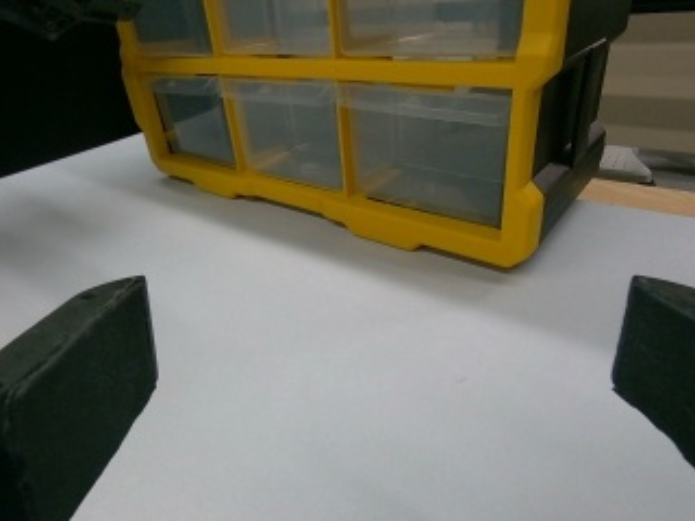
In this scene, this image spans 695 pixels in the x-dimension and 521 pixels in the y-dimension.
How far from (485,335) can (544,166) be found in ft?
0.35

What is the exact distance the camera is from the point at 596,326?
23.7 cm

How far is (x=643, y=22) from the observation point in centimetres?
101.9

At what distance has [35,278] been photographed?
1.112 feet

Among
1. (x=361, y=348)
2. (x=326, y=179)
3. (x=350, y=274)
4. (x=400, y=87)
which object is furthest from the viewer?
(x=326, y=179)

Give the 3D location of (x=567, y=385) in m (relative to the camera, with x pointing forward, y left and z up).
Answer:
(0.207, -0.096, -0.055)

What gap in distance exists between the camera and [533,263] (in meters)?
0.29

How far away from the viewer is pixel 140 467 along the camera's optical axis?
193 millimetres

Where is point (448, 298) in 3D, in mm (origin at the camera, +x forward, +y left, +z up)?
(270, -57, -22)

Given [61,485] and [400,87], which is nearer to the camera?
[61,485]

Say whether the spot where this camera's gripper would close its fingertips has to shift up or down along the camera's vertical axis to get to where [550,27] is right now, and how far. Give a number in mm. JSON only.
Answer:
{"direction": "up", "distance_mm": 111}

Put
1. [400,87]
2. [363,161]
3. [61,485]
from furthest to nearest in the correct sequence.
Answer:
[363,161] > [400,87] > [61,485]

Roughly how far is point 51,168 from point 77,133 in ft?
2.64

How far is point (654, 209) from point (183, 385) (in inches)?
13.07

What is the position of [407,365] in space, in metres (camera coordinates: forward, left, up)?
(0.227, -0.029, -0.051)

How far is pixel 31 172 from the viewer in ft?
1.88

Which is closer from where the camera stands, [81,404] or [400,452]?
[81,404]

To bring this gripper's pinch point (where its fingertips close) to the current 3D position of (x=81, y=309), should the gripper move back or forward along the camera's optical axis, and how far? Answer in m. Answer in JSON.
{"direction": "back", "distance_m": 0.036}

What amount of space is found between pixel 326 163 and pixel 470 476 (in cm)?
24.2

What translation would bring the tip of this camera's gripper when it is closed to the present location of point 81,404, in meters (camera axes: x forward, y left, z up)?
(-0.043, 0.047, -0.015)

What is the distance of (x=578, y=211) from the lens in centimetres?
34.4

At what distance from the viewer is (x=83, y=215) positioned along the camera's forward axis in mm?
431

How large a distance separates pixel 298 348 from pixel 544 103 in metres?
0.18

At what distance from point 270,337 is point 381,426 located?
0.09 m

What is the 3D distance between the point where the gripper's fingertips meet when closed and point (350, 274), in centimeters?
19.0

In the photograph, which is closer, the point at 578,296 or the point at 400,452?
the point at 400,452

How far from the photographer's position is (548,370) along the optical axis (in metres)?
0.22
